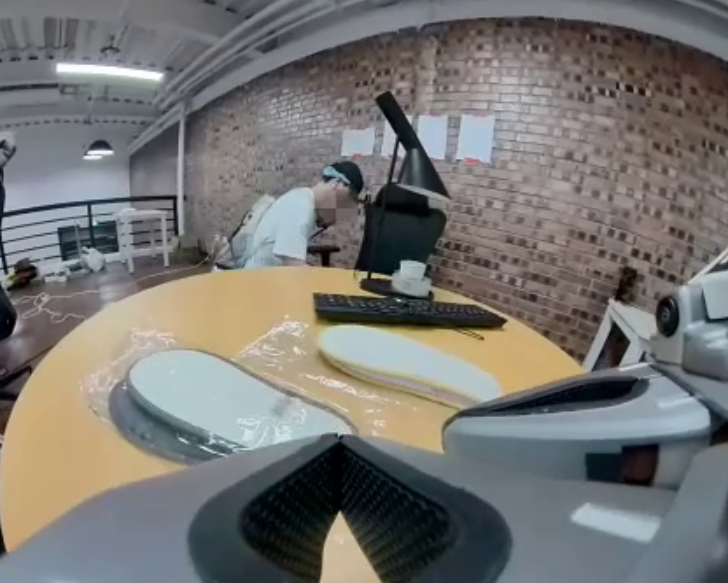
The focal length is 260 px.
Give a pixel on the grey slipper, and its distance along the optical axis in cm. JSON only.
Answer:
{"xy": [217, 400], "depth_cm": 22.1}

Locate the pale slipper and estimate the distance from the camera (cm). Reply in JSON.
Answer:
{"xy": [408, 365], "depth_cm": 35.1}

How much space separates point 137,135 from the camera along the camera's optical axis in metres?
3.874

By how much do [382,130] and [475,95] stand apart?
70.4 cm

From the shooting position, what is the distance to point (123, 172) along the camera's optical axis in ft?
12.372

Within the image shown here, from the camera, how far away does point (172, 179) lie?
3827 millimetres

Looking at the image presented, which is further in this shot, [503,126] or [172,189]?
[172,189]

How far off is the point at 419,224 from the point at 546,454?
1478 mm

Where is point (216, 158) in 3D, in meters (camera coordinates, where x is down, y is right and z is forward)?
(-1.900, -2.008, 3.155)

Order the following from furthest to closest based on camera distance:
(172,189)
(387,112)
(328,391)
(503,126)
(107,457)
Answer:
(172,189) > (503,126) > (387,112) > (328,391) > (107,457)

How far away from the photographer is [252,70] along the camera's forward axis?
2487mm

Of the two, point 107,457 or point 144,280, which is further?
point 144,280

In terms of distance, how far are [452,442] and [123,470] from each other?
271 mm

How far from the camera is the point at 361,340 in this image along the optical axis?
0.392m

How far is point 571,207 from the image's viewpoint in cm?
132.1

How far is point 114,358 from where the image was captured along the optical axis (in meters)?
0.280

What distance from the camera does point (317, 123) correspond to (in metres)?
2.162

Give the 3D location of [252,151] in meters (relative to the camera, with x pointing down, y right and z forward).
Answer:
(-1.642, -1.243, 2.710)

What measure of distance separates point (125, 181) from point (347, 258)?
17.013 ft
